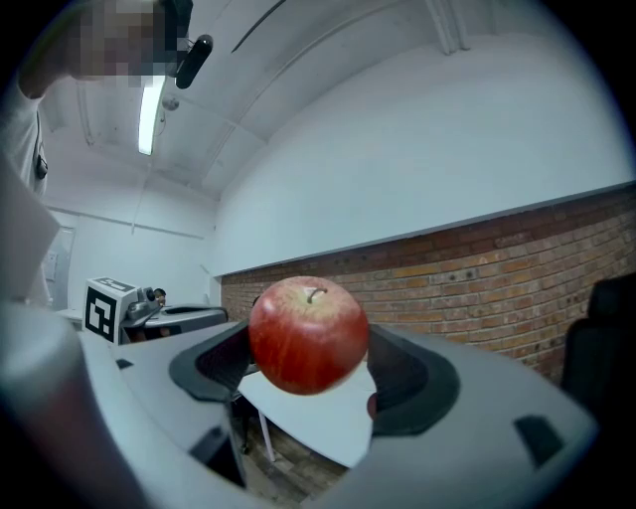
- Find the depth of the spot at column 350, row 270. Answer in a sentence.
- The spot at column 350, row 270 sits 92.6 cm from the camera.
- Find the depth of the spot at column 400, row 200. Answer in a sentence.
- The spot at column 400, row 200 sits 64.0 cm from the camera.
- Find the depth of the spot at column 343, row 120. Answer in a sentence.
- The spot at column 343, row 120 sits 91.5 cm from the camera.
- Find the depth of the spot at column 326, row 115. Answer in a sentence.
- The spot at column 326, row 115 sits 103.6 cm from the camera.
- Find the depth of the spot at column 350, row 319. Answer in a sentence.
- The spot at column 350, row 319 sits 7.3 cm from the camera.
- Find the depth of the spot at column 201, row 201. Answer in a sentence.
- The spot at column 201, row 201 sits 241.6 cm from the camera.
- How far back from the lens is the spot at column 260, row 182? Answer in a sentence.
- The camera's distance to the spot at column 260, row 182 comes out to 155.8 cm.
